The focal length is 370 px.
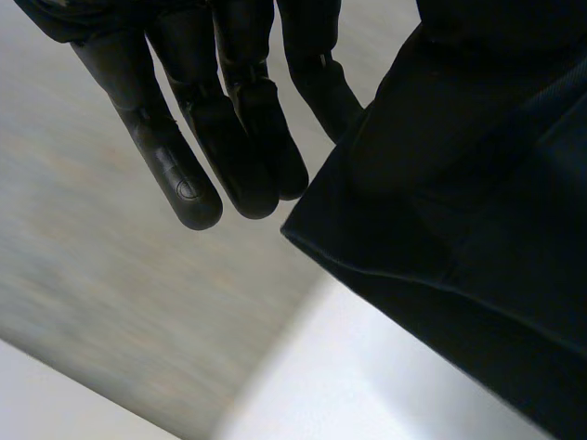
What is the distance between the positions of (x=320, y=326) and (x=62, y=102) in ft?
1.730

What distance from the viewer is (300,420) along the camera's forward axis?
45.4cm

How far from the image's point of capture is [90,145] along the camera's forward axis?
560mm

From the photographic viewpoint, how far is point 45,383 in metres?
0.532

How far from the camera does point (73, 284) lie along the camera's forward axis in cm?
56.5

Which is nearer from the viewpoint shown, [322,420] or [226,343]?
[322,420]

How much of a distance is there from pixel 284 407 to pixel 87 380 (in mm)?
323

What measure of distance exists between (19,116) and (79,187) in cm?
13.2

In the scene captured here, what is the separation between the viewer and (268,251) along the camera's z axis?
2.028ft

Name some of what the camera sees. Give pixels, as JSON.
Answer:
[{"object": "shorts", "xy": [461, 182]}]

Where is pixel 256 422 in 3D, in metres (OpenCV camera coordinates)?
(-0.057, 0.313, 0.556)

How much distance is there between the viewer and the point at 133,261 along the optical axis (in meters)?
0.579

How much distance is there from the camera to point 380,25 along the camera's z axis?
0.635 m

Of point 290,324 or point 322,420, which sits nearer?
point 322,420

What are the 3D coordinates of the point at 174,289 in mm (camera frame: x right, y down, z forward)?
(-194, 113, 593)

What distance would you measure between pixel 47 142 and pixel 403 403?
59.5 centimetres

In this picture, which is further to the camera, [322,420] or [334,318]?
[334,318]

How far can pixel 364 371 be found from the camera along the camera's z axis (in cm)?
40.8
